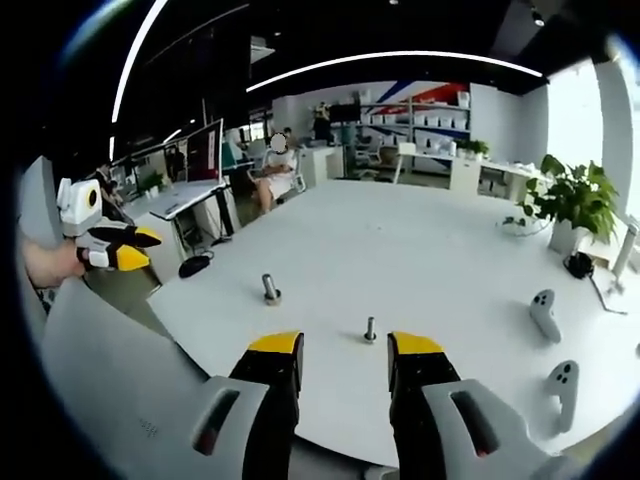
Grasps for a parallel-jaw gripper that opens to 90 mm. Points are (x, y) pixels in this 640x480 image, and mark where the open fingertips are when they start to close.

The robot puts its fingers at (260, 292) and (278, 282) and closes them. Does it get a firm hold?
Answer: Yes

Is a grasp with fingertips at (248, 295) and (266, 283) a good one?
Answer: No

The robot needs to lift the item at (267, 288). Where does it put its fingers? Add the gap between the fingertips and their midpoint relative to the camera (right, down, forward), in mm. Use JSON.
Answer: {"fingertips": [[261, 294], [278, 282]], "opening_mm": 45, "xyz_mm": [-126, 93, 389]}

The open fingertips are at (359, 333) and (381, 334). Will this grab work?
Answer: Yes

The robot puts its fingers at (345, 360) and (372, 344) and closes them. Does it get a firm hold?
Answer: No

